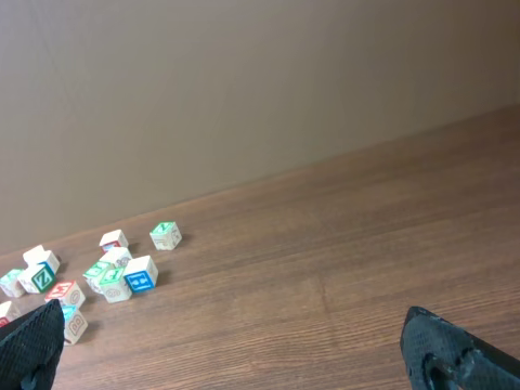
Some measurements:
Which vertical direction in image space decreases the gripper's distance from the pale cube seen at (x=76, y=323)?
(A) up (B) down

B

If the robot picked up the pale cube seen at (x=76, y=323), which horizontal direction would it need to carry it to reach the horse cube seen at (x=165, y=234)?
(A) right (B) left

A

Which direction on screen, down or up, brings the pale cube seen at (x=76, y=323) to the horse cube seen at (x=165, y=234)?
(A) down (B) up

B

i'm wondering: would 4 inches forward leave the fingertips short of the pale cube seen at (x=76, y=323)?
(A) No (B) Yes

B

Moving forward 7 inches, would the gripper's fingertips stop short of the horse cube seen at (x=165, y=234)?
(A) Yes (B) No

A

